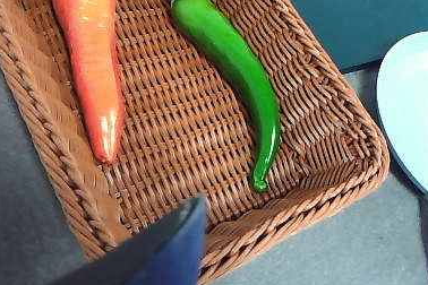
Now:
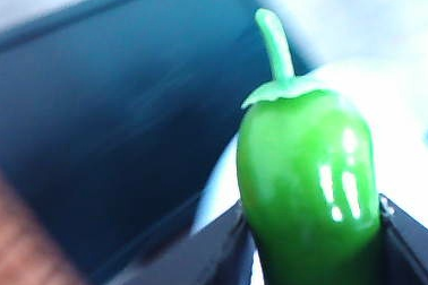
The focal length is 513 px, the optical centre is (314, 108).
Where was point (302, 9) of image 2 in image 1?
out of view
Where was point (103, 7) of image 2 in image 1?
out of view
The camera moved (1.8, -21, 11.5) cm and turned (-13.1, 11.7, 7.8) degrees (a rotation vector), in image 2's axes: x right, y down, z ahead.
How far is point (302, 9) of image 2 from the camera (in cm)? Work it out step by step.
In image 1: out of view, so can't triangulate
Depth by eye ≈ 44.7 cm
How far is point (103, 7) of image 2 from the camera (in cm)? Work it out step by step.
In image 1: out of view, so can't triangulate
Depth by eye ≈ 35.5 cm
